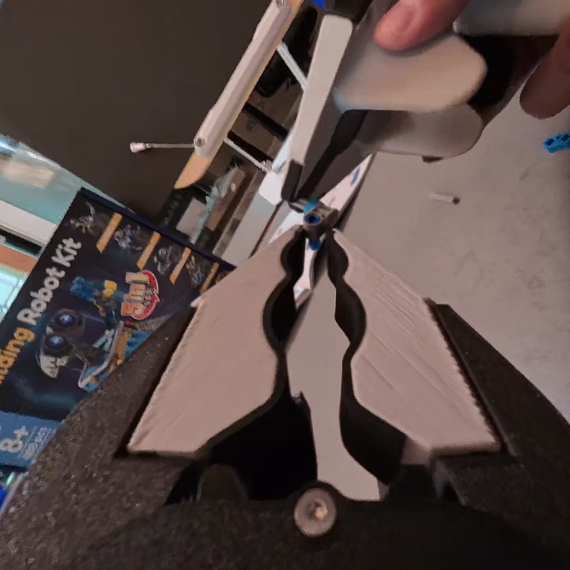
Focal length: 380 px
1. I'm checking: pixel <292, 441> further than 54 centimetres from the camera? True or false?
False
2. Which is more close to camera, pixel <342, 124> or pixel <219, 65>?
Pixel <342, 124>
3. Out of pixel <406, 262> and pixel <315, 142>, which one is the farther away?
Pixel <406, 262>
4. Which has the larger depth value, pixel <87, 281> or pixel <459, 374>?
Pixel <87, 281>
5. what's the real distance pixel <459, 374> to pixel <342, 124>
11.6 centimetres
6. Distance of pixel <292, 441> relative to pixel <315, 142>?
19.4 centimetres
7. Next, the distance between pixel <87, 281> and pixel <219, 65>.
30.4 centimetres
